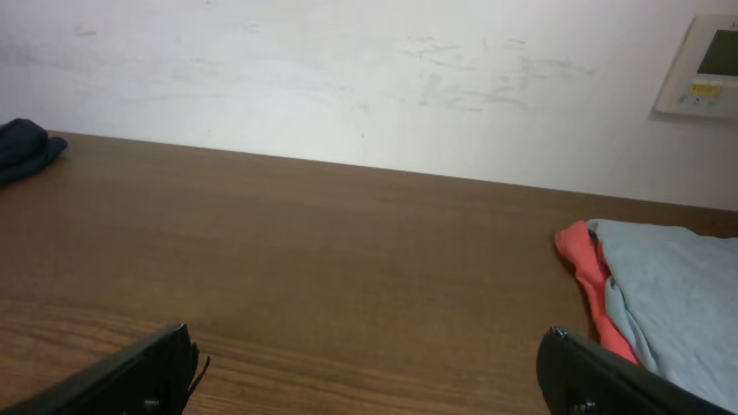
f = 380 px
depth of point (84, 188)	50.5 cm.
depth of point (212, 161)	60.8 cm.
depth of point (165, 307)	33.1 cm.
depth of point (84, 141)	65.0 cm.
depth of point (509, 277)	39.8 cm.
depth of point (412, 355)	30.3 cm.
